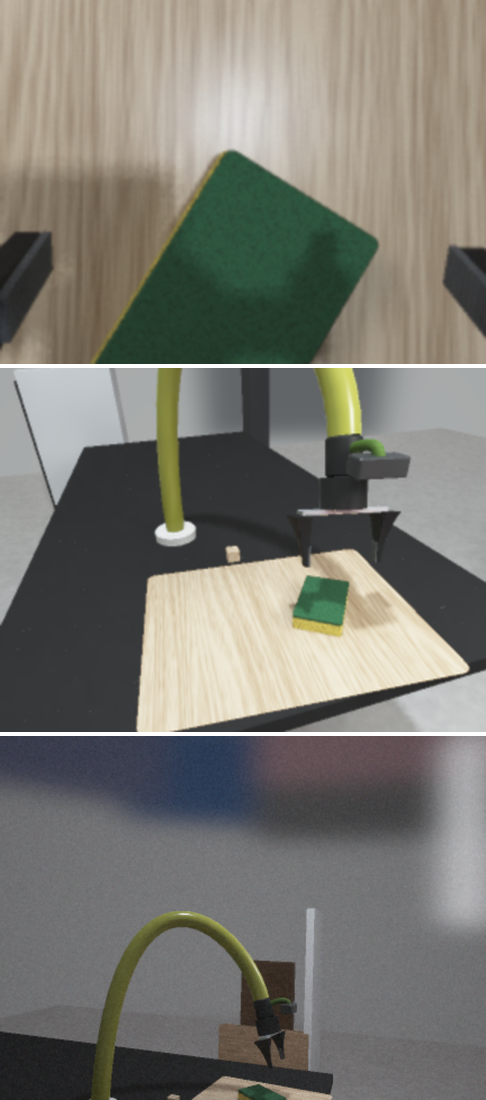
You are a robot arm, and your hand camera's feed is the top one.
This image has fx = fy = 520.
(1) How distant is the sponge at x=232, y=290 from point x=350, y=174? Answer in mm.
Solution: 76 mm
(2) Between point x=356, y=346 and the sponge at x=232, y=290, which is at greater depth?
Solution: Point x=356, y=346
(3) From the camera's point of view, is point x=100, y=168 more than 100 mm away?
Solution: Yes
(4) Point x=356, y=346 to point x=164, y=125, how far? Answer in mm.
Solution: 129 mm
(5) How long would a straight line from point x=64, y=153 to point x=100, y=168 be? Answer in mm.
Solution: 16 mm
(6) What's the depth of point x=350, y=174 in this frame? Answer in mm.
Solution: 239 mm
(7) Judging from the image, how far is point x=379, y=177 from point x=358, y=57? Answer in mm.
Solution: 55 mm
